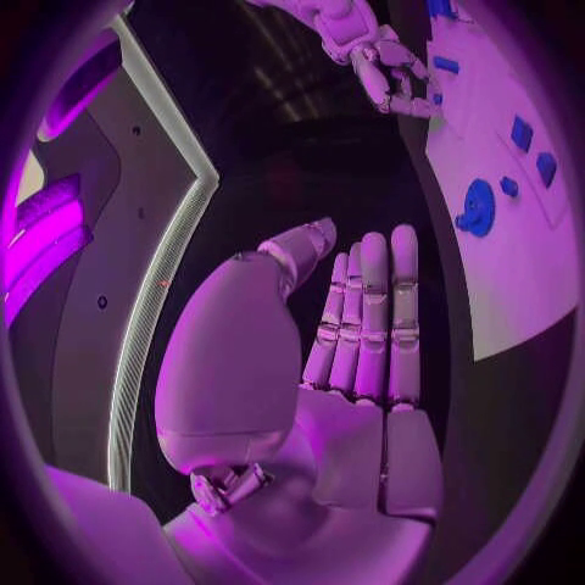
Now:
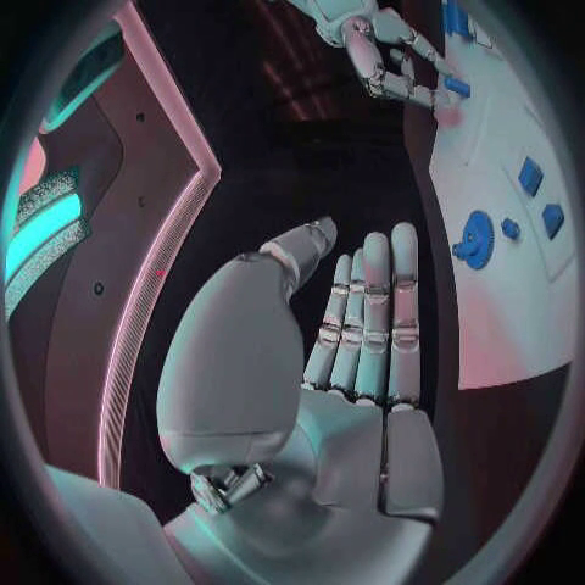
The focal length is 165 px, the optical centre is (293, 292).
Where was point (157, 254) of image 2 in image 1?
[159, 264]
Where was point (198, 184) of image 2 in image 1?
[197, 193]
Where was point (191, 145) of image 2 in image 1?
[189, 155]
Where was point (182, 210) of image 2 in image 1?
[182, 219]
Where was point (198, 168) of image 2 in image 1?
[196, 177]
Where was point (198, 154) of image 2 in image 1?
[195, 162]
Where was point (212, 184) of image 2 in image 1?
[211, 192]
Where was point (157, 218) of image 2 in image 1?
[158, 229]
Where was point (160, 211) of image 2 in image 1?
[160, 222]
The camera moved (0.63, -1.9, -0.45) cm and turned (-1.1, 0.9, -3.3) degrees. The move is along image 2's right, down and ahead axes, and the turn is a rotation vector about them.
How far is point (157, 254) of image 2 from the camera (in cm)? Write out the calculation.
Match in image 1: (159, 264)
Lens distortion: too large to triangulate
Estimated depth ≈ 110.6 cm
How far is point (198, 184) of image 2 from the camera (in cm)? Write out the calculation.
Match in image 1: (197, 193)
Lens distortion: too large to triangulate
Estimated depth ≈ 138.1 cm
